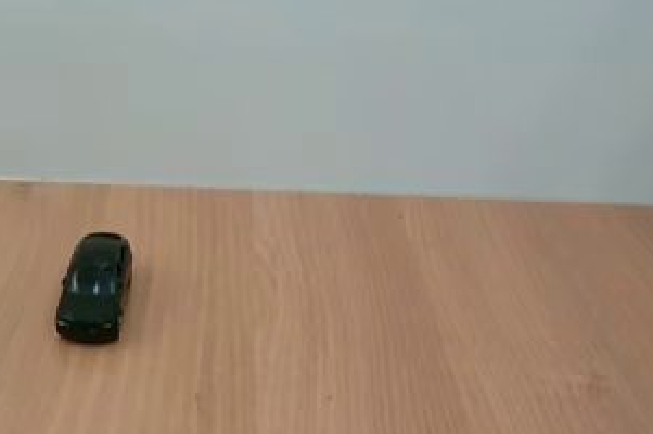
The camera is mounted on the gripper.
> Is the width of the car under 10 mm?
No.
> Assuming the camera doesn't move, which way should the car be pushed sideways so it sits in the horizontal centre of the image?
Right.
